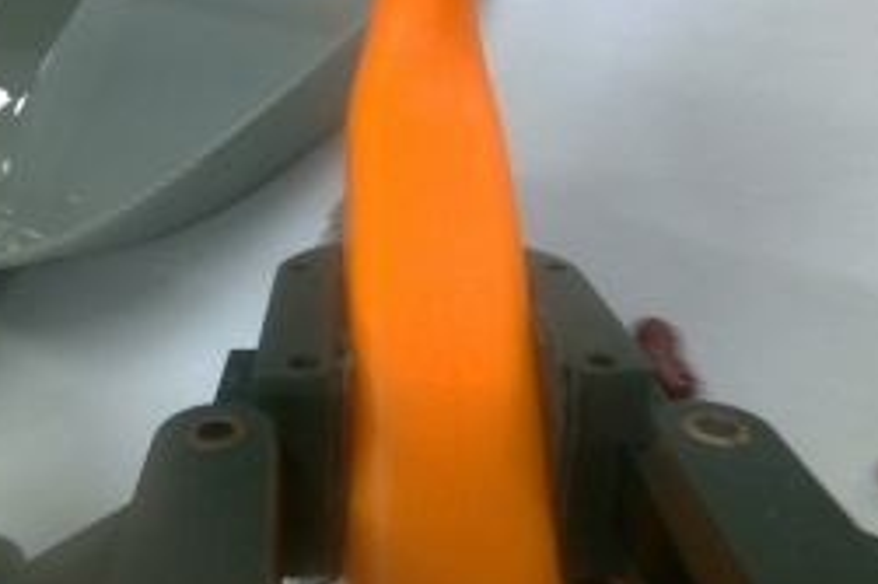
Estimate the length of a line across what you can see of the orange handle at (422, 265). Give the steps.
True size ≈ 2.0 cm
Opposite edges: (348, 265), (522, 265)
Apparent size = 522 - 348 = 174 px
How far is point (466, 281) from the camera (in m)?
0.082
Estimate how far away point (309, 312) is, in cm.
8.6
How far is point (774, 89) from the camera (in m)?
0.142
